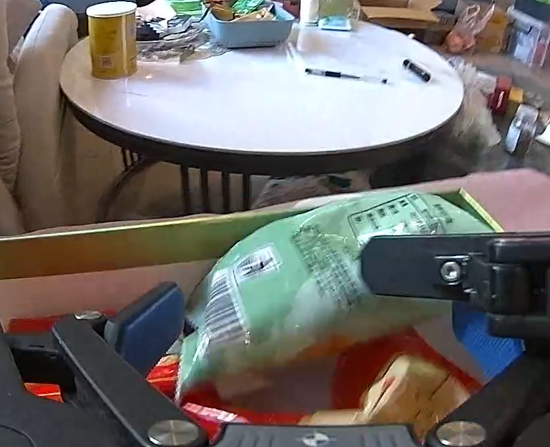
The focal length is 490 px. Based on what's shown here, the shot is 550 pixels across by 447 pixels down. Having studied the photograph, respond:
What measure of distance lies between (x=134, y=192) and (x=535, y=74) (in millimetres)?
2127

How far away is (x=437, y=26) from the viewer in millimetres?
2280

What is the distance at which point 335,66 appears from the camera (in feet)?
2.86

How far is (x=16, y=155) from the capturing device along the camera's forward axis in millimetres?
563

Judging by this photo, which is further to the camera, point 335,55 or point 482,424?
point 335,55

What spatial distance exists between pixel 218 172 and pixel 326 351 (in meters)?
0.51

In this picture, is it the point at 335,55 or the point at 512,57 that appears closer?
the point at 335,55

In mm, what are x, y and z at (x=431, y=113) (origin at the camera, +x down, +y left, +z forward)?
(-171, -246, 735)

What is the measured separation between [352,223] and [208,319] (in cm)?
6.7

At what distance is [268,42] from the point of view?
91.8cm

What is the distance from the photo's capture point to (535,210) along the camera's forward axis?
13.82 inches

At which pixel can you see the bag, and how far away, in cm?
(316,294), 17.1 cm

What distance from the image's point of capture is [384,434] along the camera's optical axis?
0.209ft

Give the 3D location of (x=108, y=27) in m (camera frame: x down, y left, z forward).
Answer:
(-0.313, 0.278, 0.726)

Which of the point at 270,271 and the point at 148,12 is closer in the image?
the point at 270,271

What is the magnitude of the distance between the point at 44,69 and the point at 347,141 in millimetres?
465

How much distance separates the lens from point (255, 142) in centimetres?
62.8

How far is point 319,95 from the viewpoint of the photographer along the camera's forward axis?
754 millimetres
